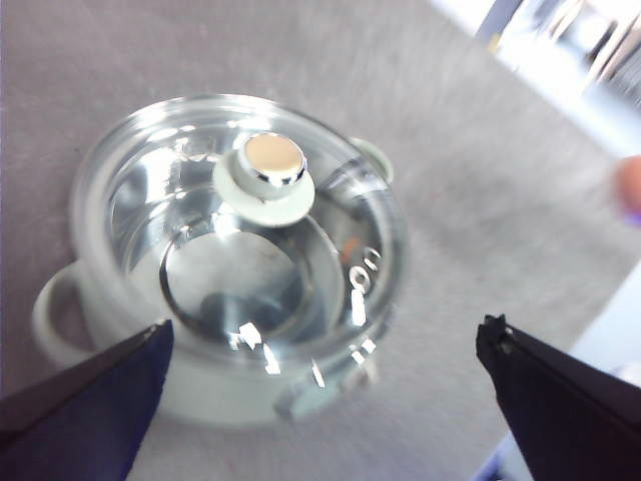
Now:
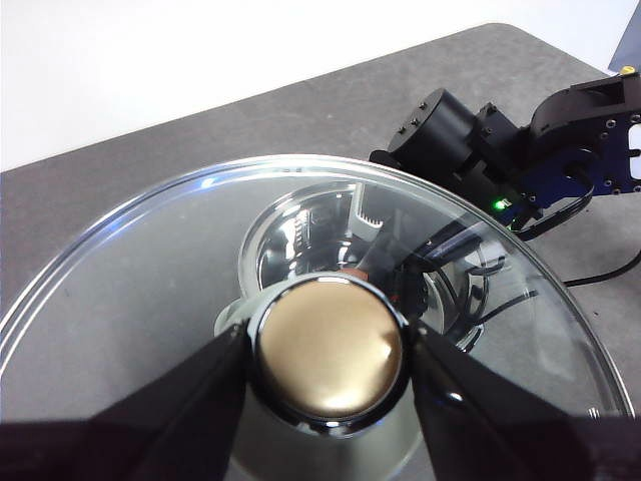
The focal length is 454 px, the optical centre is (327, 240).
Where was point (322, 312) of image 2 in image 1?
moved
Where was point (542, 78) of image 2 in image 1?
[432, 31]
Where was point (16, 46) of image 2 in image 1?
out of view
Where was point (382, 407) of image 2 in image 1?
moved
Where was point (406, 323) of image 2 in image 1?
moved
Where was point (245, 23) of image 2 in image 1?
out of view
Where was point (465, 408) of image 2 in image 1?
on the gripper
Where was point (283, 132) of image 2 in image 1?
[142, 38]
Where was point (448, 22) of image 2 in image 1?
out of view
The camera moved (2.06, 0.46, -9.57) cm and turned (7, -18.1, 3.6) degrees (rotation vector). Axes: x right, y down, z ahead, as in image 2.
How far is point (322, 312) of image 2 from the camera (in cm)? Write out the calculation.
Match in image 1: it moved, so can't triangulate
Depth by eye ≈ 11.8 cm
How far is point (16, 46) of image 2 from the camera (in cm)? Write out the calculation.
Match in image 1: out of view, so can't triangulate
Depth by eye ≈ 62.7 cm
